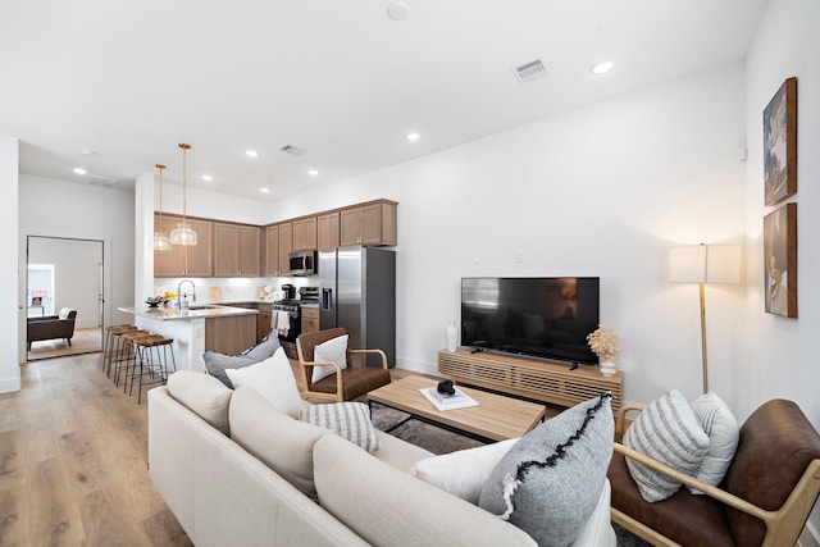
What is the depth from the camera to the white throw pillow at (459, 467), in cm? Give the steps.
Edges: (414, 465), (515, 443)
True span parallel to the image plane: about 31.6 cm
Span in pixels = sqrt((515 - 414)^2 + (465 - 443)^2) = 103 px
Focal length: about 340 px
Distance = focal length * true span / span in pixels = 340 * 31.6 / 103 = 104.3 cm
